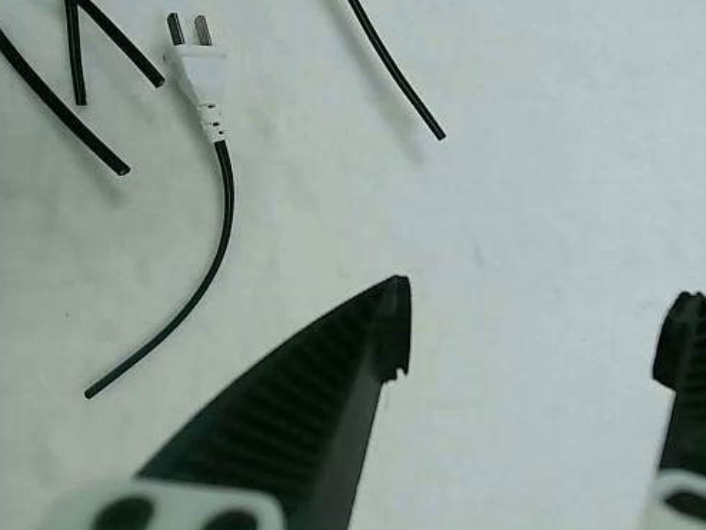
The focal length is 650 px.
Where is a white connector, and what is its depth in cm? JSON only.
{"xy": [197, 65], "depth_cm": 26.8}
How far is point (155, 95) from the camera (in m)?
0.28
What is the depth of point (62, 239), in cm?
27.1
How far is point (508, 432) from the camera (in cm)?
30.3
